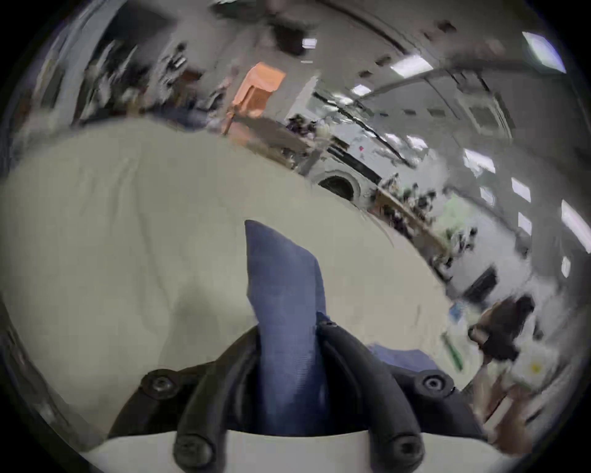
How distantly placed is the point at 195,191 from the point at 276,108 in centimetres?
612.9

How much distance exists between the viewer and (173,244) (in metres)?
0.229

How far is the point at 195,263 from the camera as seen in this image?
23.2cm

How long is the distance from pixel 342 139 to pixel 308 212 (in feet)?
25.576

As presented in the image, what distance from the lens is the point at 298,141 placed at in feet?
4.289

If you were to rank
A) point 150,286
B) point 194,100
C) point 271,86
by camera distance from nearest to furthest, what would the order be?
point 150,286, point 194,100, point 271,86

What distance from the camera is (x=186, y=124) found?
0.640m

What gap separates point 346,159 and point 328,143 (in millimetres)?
197

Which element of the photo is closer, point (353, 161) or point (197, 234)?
point (197, 234)

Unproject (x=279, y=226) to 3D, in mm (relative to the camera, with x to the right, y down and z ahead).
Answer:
(-39, -25, 425)

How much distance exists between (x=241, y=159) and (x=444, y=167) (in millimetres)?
7473

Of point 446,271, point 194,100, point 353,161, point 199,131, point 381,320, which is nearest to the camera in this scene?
point 381,320

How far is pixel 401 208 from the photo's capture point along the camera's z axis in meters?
1.473

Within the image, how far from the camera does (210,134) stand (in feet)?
2.547

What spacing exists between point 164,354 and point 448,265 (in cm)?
476.3

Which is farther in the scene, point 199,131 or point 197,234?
point 199,131

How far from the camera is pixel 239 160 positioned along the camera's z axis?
0.654 metres

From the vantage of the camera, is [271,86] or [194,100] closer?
[194,100]

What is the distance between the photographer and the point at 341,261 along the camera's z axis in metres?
0.450

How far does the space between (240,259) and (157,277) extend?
13.9 cm

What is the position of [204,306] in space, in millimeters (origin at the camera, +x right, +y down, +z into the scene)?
(-117, 90, 194)

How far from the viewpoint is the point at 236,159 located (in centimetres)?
65.6

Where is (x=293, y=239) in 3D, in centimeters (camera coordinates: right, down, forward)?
(-0.6, 0.6, 41.1)
